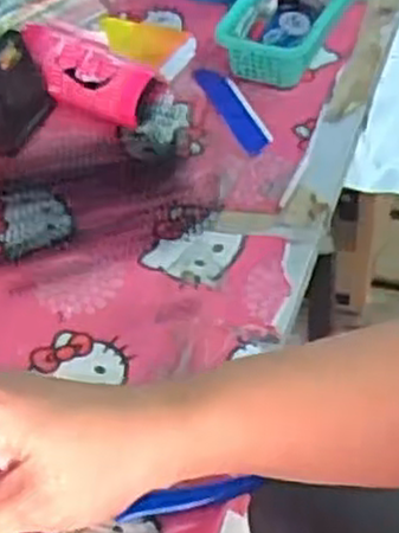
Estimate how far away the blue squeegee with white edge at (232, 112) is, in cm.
81.4
